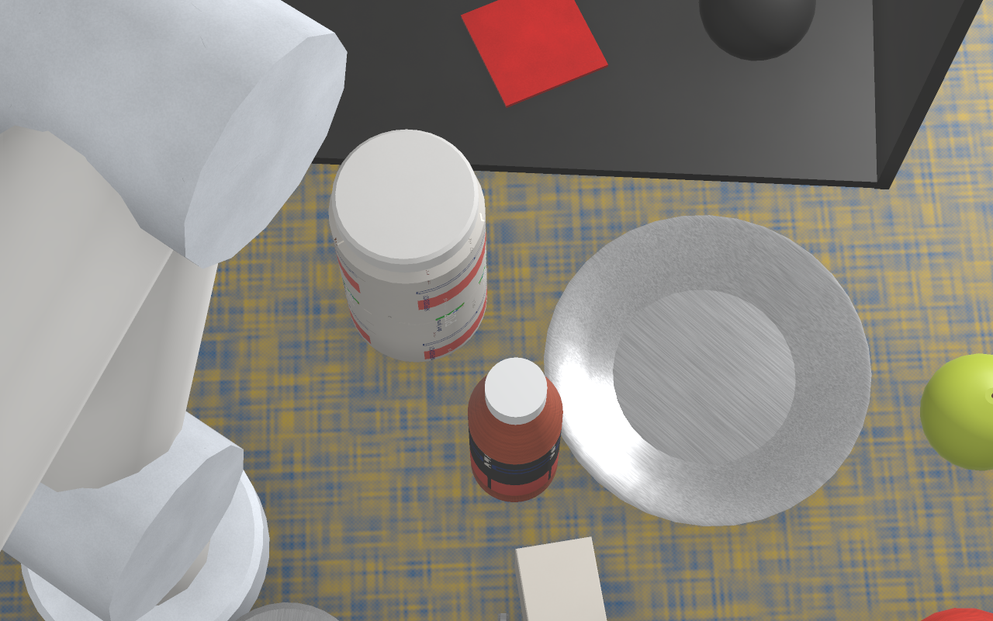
| the bottle at (514, 431) observed depth (mm) | 880 |
| farther from viewpoint the jar at (410, 244) vs the tile at (533, 46) | tile |
| the surface at (270, 312) distance from lens (mm) | 1020 |
| the plate at (708, 370) camera range (mm) | 1003 |
| the surface at (146, 470) observed depth (mm) | 770 |
| the surface at (877, 321) ↔ the jar at (410, 244) distance (mm) | 296 |
| the surface at (168, 279) range from camera (mm) | 684 |
